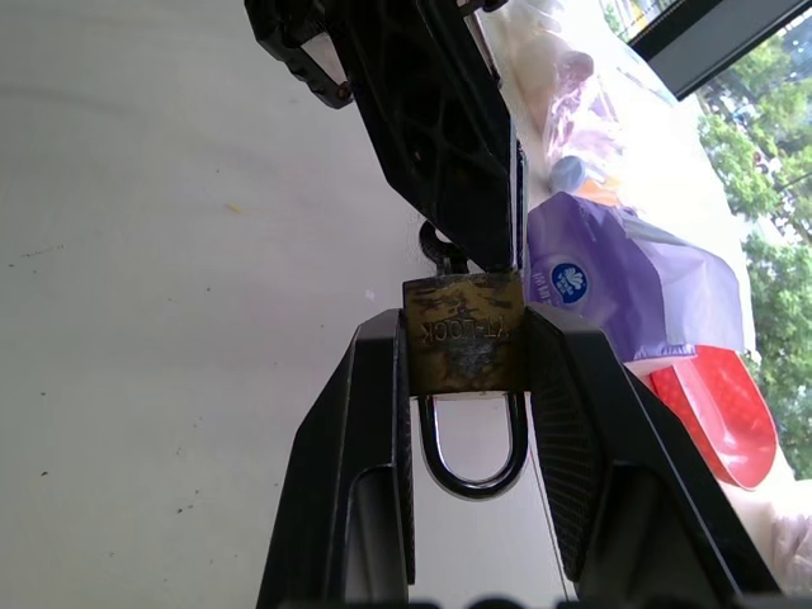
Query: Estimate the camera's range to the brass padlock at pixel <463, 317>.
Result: I'd say 9.7 centimeters.
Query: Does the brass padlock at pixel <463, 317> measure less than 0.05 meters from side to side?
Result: yes
